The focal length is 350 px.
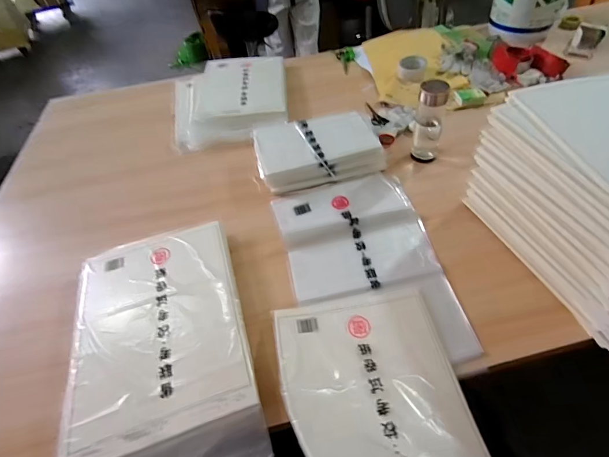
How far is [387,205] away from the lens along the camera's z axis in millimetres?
783

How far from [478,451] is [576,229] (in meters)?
0.343

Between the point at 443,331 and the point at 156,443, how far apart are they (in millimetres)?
457

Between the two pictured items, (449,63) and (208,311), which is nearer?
(208,311)

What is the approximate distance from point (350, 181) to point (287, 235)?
208 mm

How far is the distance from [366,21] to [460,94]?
191.2cm

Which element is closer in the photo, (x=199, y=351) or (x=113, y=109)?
(x=199, y=351)

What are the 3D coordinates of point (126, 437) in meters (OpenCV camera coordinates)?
(-0.246, 0.288, 0.510)

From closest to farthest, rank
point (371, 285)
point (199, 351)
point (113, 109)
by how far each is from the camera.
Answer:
1. point (199, 351)
2. point (371, 285)
3. point (113, 109)

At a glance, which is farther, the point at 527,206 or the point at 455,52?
the point at 455,52

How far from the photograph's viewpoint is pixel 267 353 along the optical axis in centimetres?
60.3

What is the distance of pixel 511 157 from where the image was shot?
1.945 ft

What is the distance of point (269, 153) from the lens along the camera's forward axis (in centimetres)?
84.4

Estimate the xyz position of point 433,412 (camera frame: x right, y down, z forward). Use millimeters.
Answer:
(180, 257, 497)

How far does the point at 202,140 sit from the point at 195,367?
64.5cm

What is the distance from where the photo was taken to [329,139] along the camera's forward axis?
2.849 ft

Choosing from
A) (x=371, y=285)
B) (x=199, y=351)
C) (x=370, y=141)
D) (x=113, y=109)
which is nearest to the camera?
(x=199, y=351)

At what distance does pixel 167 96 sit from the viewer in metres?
1.157

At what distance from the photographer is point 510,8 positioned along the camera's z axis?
115.5 cm

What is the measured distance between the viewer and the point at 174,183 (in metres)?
0.988

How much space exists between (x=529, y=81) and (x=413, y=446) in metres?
1.034

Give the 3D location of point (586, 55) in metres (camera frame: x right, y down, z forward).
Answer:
(0.897, -0.551, 1.080)

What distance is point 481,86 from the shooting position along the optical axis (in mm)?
1026
